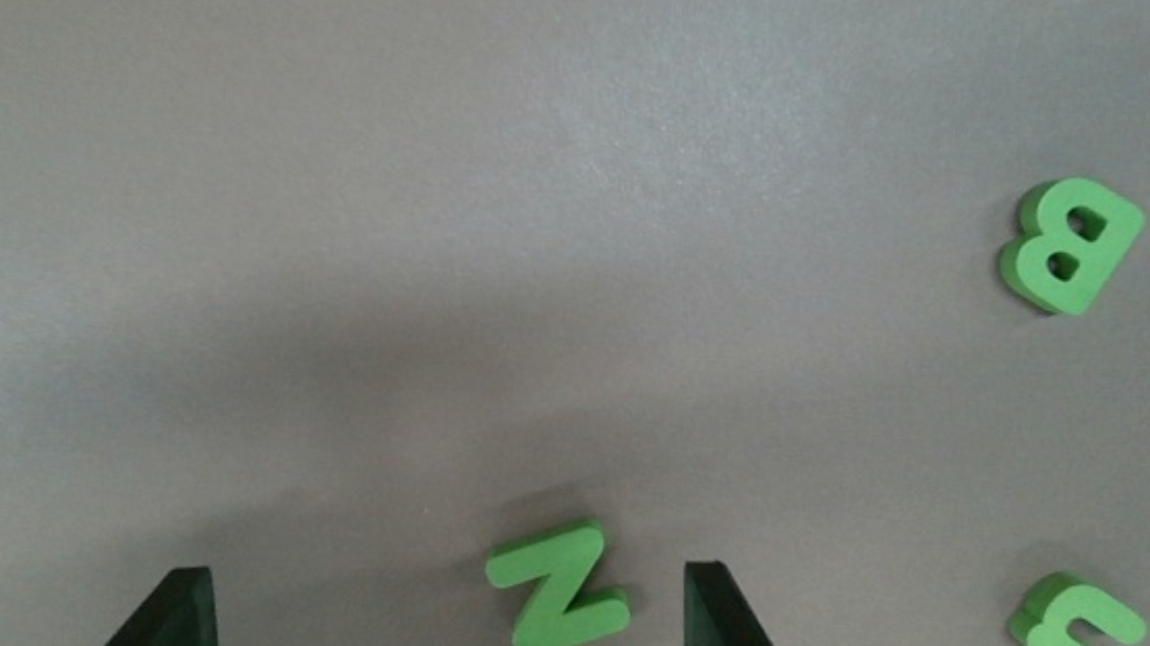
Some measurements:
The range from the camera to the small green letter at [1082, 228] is 20.2 centimeters.
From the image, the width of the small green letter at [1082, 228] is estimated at 2.5 centimeters.
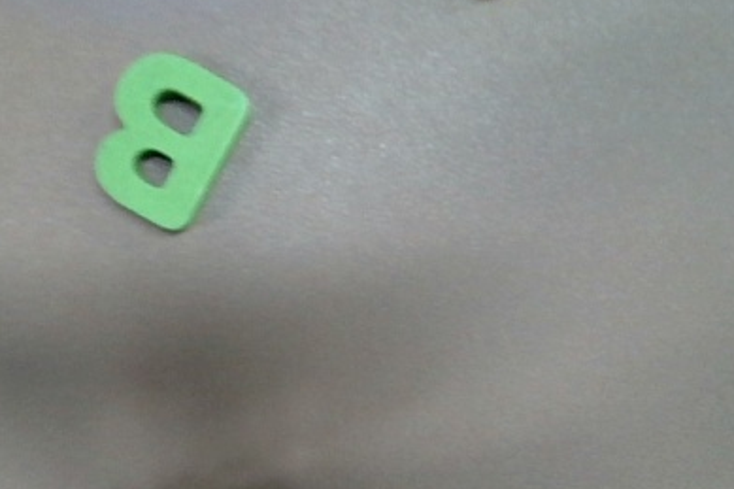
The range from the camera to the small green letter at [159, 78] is 13.9 centimeters.
